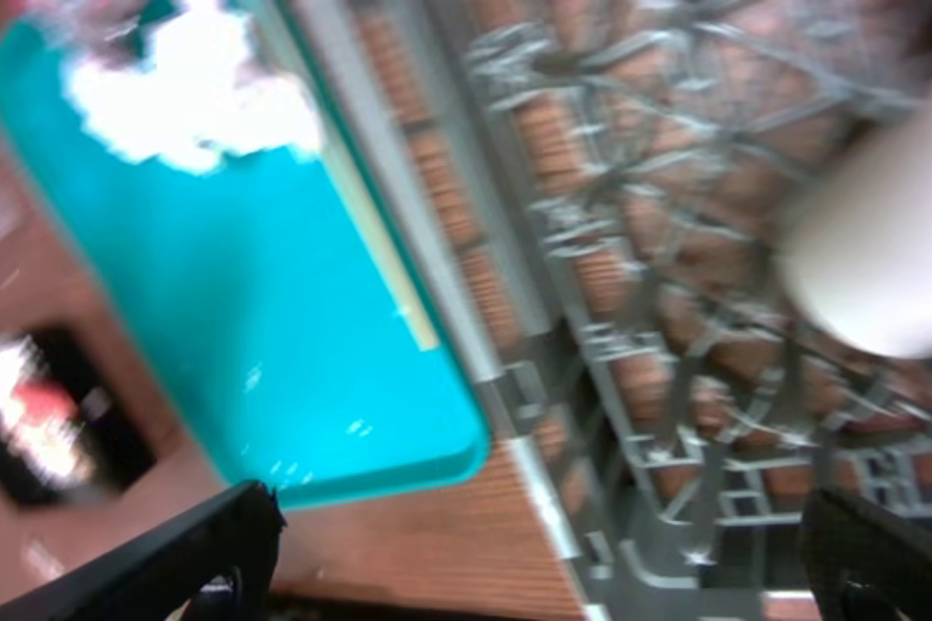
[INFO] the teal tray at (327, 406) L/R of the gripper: Left.
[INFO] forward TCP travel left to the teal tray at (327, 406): 29 centimeters.
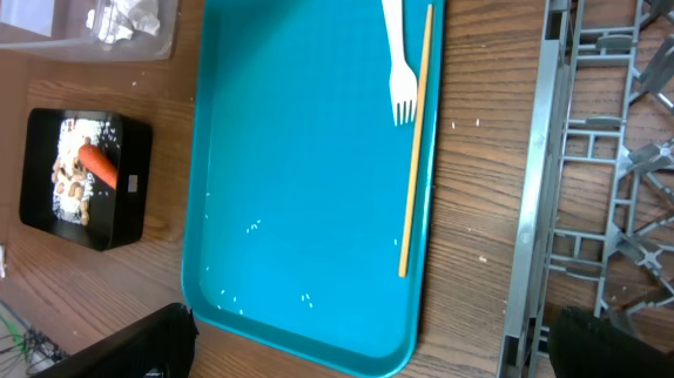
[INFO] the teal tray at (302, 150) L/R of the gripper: Left.
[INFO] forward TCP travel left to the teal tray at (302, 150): 30 centimeters.
